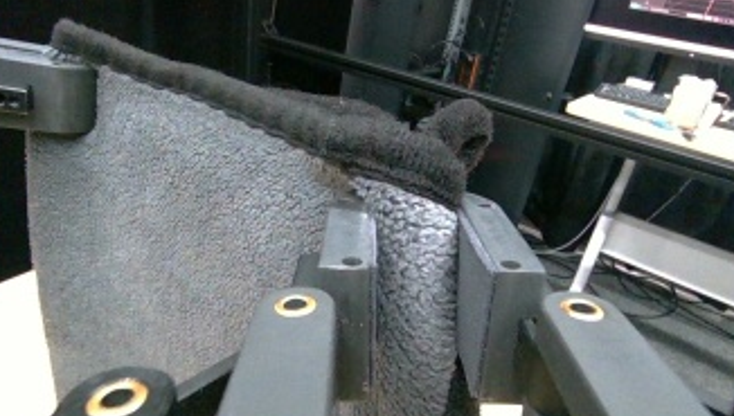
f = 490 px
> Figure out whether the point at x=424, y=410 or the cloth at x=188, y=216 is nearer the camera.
point at x=424, y=410
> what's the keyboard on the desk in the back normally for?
It's used for typing and entering commands into a computer.
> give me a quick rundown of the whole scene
A grey textured fabric with a dark edge is held up in front of the camera, with dark gripper fingers around part of it. Another dark gripper-like part is at the fabric's upper left corner. Behind it there's a desk with a keyboard and part of a screen, plus loose cables on the floor.
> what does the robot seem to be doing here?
It seems to be handling a piece of grey fabric, holding it up with grippers.
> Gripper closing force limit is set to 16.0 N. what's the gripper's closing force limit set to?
The gripper's closing force limit is set to 16.0 N.
